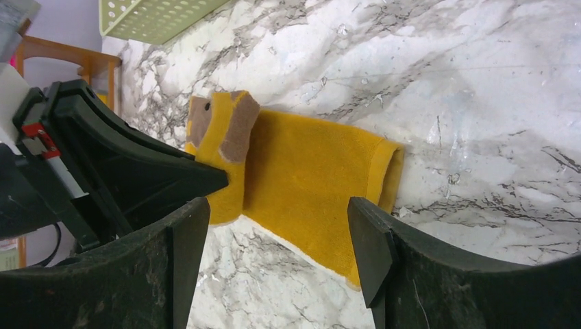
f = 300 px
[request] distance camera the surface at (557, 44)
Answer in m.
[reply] 0.165 m.
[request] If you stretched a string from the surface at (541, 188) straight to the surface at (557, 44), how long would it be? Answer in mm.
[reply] 81 mm.
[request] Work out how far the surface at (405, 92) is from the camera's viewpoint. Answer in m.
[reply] 0.221 m.
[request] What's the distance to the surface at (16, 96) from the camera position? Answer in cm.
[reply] 15.7 cm.
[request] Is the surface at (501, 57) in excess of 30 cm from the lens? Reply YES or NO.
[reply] NO.
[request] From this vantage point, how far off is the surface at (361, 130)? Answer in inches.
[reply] 9.2 in.
